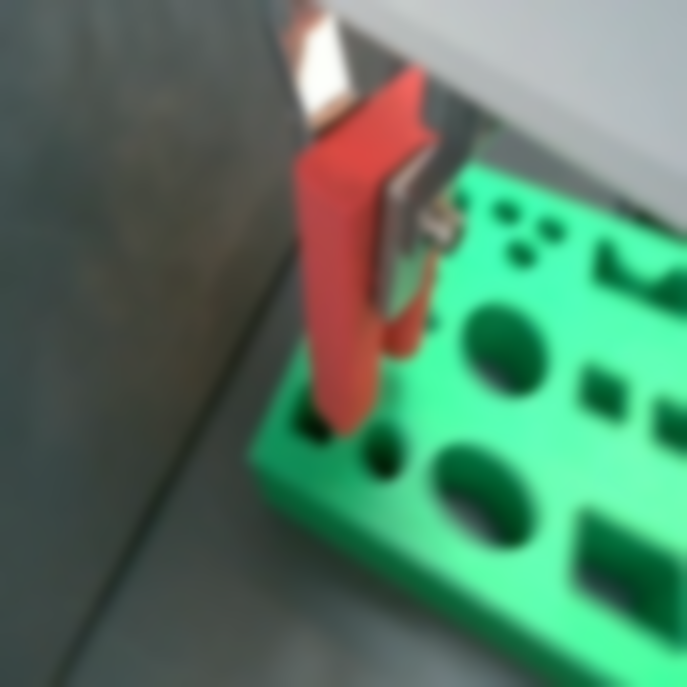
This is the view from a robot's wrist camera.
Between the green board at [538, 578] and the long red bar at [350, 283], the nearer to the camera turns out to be the long red bar.
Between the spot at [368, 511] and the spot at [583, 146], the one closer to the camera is the spot at [583, 146].
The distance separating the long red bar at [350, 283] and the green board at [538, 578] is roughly 5.9 inches.
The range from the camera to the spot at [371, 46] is 17.1 inches.
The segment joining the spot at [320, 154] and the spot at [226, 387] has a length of 7.9 inches.
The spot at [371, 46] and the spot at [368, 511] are 14.6 inches apart.
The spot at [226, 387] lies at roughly 11.7 inches from the camera.
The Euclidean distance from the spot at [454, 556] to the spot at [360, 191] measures 5.8 inches.
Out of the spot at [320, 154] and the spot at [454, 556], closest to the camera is the spot at [320, 154].
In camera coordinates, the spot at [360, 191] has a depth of 4.5 inches.
